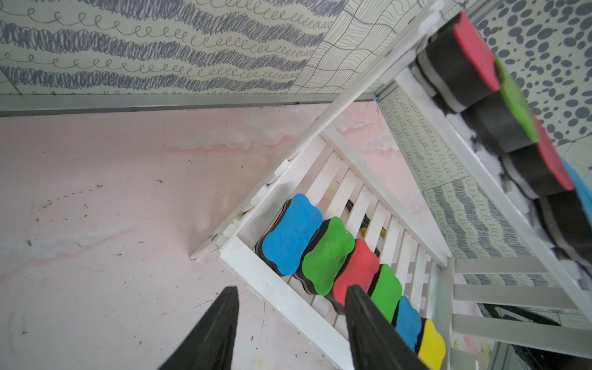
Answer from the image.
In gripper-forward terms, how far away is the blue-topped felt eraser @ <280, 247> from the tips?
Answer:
7.7 centimeters
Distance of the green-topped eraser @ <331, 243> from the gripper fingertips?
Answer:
12.0 centimeters
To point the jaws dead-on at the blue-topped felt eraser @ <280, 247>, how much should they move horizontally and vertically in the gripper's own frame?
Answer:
left by 1.0 centimeters, down by 4.5 centimeters
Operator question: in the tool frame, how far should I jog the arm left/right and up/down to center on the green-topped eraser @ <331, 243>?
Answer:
right by 4.0 centimeters, down by 5.9 centimeters
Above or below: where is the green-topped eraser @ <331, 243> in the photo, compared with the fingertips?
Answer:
above
